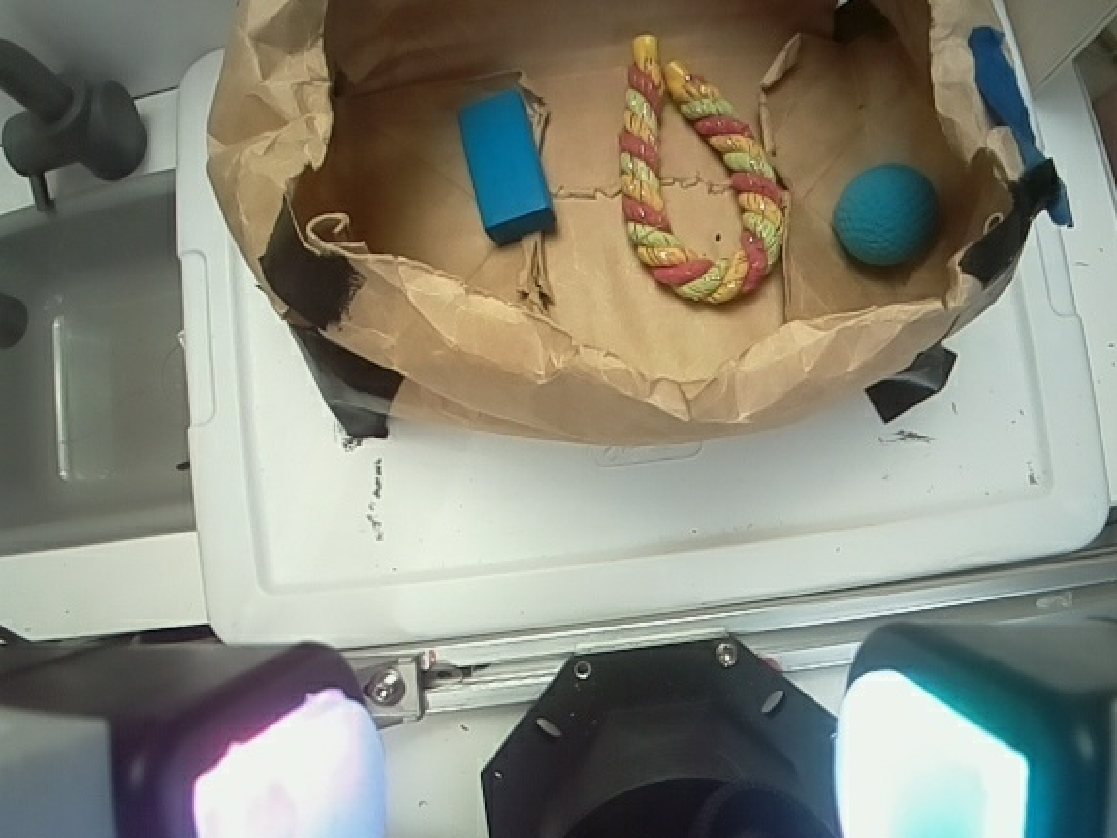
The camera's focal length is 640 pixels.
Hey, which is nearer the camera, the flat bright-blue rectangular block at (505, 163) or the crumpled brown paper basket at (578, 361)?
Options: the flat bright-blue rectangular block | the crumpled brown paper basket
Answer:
the crumpled brown paper basket
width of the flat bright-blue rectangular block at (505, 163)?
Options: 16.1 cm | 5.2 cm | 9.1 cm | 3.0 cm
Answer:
3.0 cm
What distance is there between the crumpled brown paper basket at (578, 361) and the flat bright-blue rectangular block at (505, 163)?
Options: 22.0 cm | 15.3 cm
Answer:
15.3 cm
